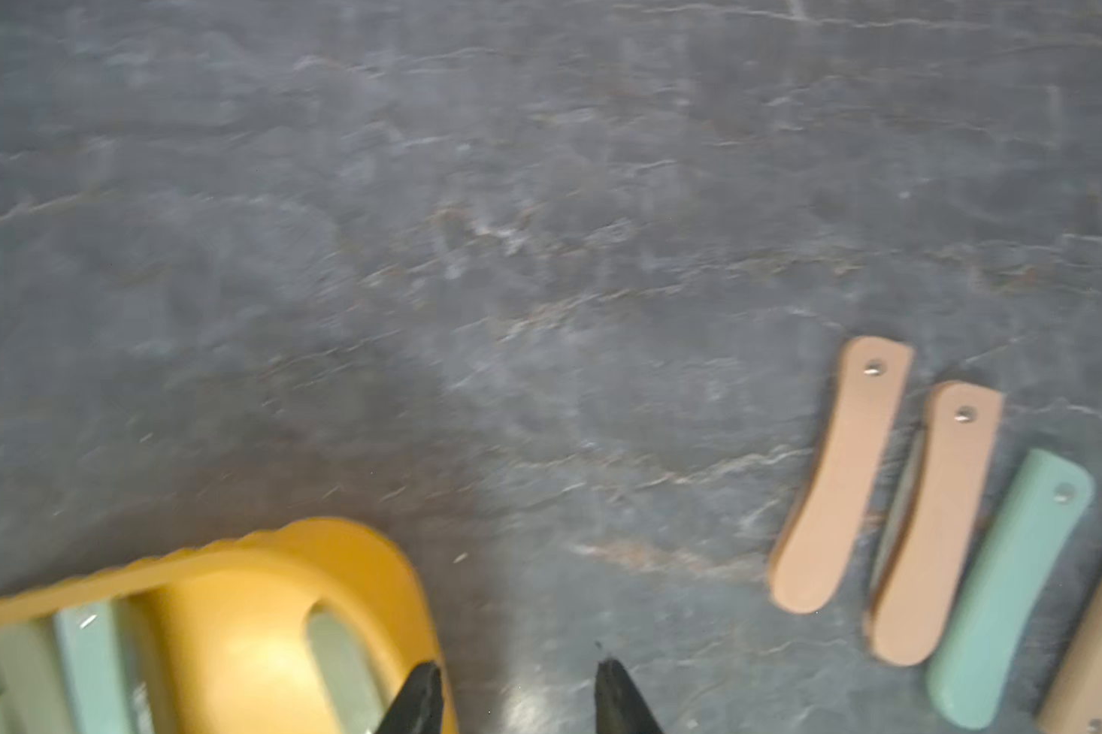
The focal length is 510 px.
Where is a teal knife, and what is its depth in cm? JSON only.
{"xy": [1052, 493], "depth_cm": 18.3}
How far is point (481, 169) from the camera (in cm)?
20.2
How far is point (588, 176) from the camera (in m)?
0.200
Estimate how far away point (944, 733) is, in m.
0.192
